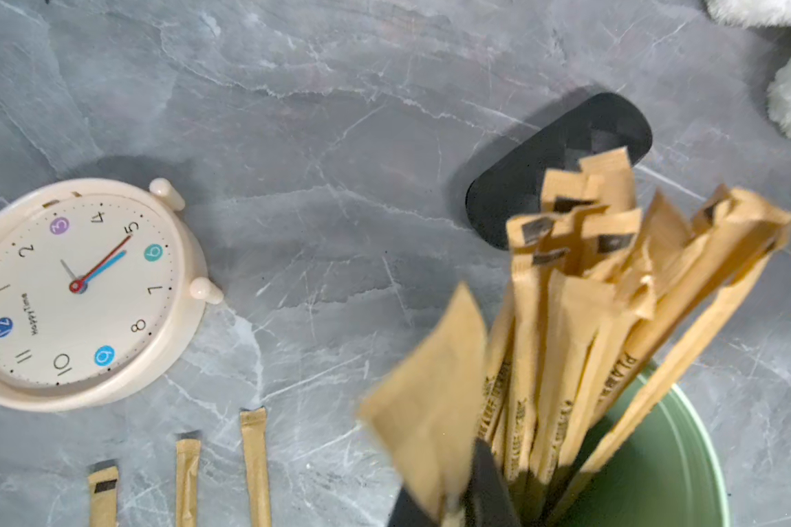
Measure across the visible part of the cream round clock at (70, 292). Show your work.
Real size ≈ 12.9 cm
Opposite edges: (29, 193), (116, 399)
Size in pixels = √((116 − 29)² + (399 − 193)²) = 224 px
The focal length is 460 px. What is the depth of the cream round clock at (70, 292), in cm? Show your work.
Distance = focal length × real size / size in pixels = 460 × 12.9 / 224 = 26.5 cm
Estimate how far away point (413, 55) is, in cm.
39.1
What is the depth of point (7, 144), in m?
0.319
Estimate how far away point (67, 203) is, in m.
0.284
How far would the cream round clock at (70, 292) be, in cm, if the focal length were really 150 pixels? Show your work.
Distance = focal length × real size / size in pixels = 150 × 12.9 / 224 = 8.6 cm
